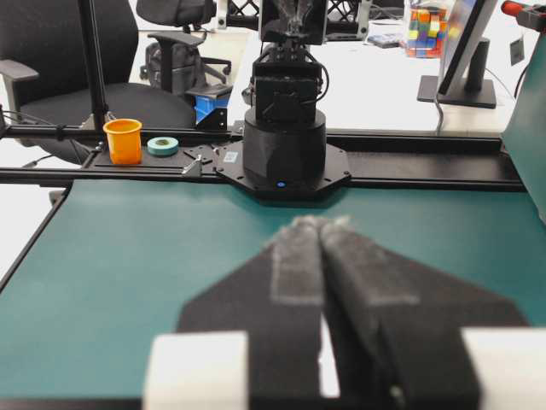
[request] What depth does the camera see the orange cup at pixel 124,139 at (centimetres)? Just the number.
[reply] 79.1
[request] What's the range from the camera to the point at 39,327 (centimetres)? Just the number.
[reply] 53.8
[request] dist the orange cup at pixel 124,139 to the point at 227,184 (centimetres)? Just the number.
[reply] 16.0
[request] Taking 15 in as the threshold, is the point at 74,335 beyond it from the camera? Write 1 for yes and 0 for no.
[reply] 1
